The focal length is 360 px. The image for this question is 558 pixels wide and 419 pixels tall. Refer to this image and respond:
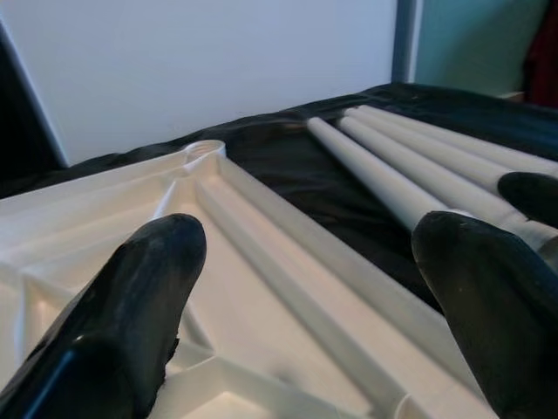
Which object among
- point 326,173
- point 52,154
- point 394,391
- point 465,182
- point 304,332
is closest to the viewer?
point 394,391

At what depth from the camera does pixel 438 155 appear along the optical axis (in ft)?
1.358

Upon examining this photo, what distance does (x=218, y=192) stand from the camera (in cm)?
40.2

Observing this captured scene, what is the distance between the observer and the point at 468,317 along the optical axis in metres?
0.077

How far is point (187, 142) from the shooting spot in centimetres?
58.2

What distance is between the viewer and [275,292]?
0.854 ft

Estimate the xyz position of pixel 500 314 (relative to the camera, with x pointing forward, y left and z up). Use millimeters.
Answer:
(67, -41, -20)

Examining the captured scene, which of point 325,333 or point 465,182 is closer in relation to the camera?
point 325,333

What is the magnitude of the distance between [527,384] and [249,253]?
0.831 feet

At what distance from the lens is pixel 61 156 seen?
1.901 feet

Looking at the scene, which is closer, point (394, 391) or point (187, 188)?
point (394, 391)

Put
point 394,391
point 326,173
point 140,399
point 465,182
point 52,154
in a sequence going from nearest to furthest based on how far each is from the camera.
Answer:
point 140,399, point 394,391, point 465,182, point 326,173, point 52,154

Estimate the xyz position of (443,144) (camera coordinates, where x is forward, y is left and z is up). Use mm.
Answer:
(430, -195, 79)

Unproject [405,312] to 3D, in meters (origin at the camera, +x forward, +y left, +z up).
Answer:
(0.221, -0.077, -0.066)

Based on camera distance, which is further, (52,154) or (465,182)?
(52,154)

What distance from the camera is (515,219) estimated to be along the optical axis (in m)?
0.271

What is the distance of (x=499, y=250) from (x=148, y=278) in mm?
69

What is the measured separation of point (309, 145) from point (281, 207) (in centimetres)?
21.0

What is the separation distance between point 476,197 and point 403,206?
0.208 feet

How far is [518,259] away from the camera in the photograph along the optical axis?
0.218 ft

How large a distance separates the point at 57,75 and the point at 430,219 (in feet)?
2.053

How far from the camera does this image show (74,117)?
56.7cm

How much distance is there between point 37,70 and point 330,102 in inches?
20.29
